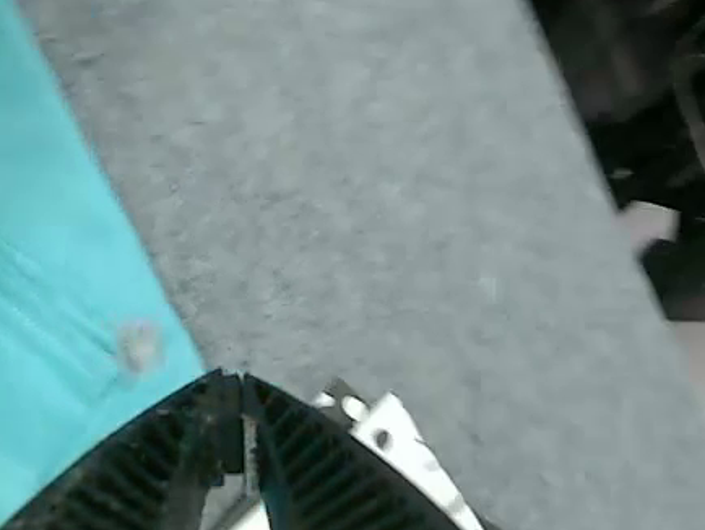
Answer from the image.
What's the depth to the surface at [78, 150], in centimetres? 31.6 centimetres
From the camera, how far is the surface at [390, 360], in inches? 15.0 inches
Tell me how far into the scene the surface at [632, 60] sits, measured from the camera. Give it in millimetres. 1401 millimetres
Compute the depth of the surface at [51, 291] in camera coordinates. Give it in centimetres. 30.5 centimetres
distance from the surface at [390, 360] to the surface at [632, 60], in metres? 1.202 metres
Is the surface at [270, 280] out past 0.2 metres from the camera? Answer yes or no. Yes
